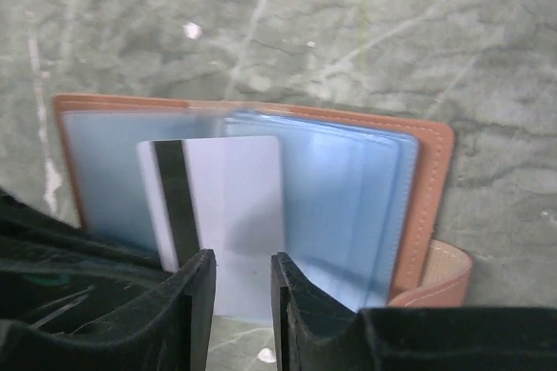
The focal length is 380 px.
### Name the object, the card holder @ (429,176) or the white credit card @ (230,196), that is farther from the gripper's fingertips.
card holder

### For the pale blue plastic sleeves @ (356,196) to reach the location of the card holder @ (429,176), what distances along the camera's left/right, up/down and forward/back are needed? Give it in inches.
right: 0.9, up: 0.2, back: 0.5

